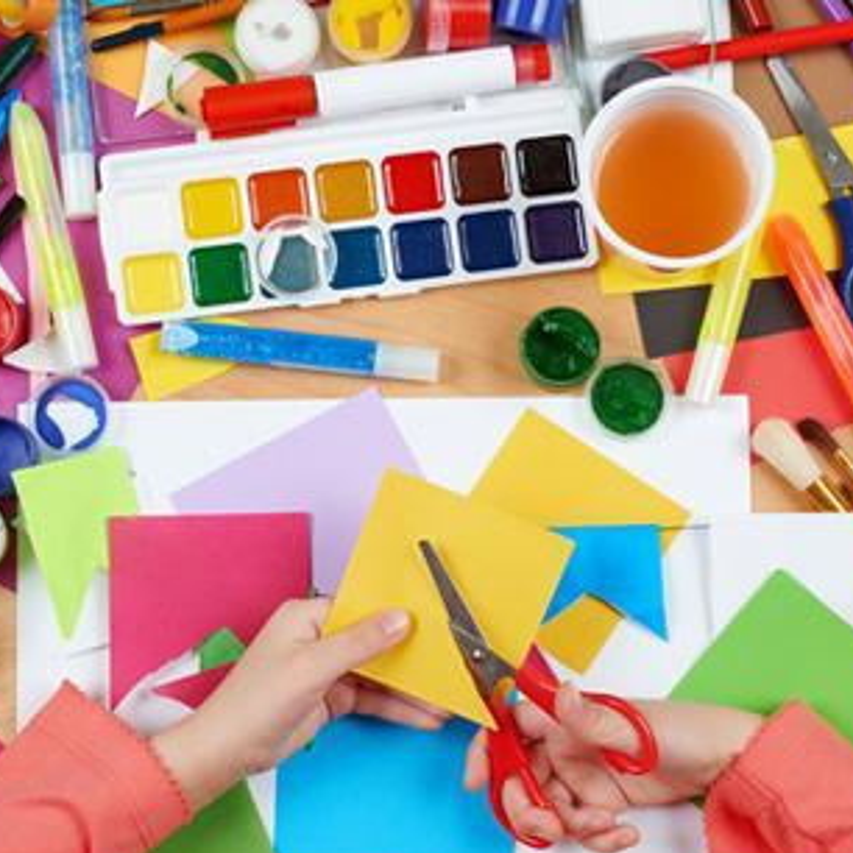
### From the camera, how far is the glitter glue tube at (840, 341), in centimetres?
97.8

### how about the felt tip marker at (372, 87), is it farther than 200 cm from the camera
No.

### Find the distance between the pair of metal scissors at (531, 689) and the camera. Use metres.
0.933

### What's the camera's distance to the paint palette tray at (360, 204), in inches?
38.9

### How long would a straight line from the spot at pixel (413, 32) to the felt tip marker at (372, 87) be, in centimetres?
3.4

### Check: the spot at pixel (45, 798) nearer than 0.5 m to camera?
No.

